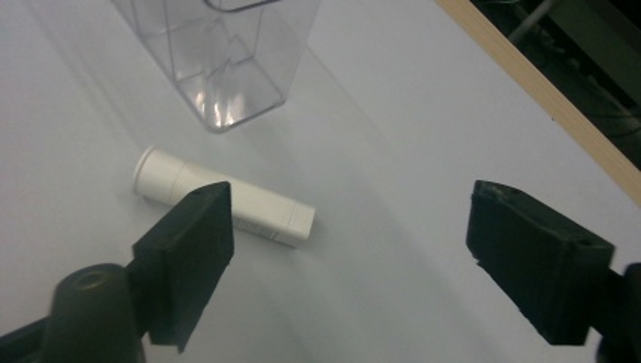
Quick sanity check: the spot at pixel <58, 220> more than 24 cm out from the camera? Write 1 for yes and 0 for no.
0

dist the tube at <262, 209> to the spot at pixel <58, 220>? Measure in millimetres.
About 96 mm, straight-line.

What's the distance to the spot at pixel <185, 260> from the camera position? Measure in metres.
That's 0.068 m.

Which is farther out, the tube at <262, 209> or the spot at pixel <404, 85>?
The spot at pixel <404, 85> sits farther back.

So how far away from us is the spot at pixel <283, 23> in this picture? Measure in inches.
That's 5.9 in.

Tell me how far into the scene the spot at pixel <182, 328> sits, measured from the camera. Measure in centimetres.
That's 6.8 cm.

